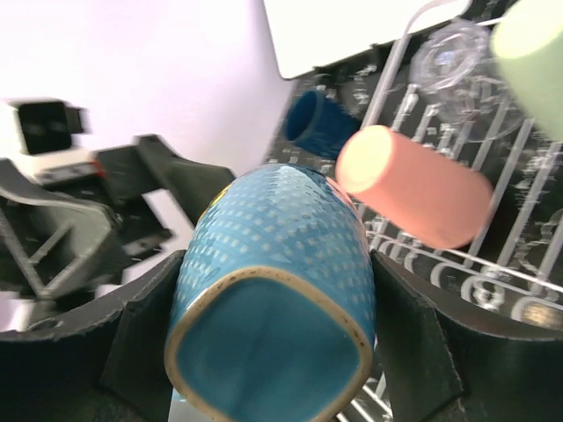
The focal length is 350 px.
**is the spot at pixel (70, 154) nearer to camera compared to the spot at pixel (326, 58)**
Yes

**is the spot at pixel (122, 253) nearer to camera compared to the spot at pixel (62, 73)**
Yes

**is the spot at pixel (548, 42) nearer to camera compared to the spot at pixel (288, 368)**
No

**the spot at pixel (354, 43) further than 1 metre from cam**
No

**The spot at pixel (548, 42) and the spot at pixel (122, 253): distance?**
0.318 metres

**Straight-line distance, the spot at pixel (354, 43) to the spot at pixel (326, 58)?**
0.073 metres

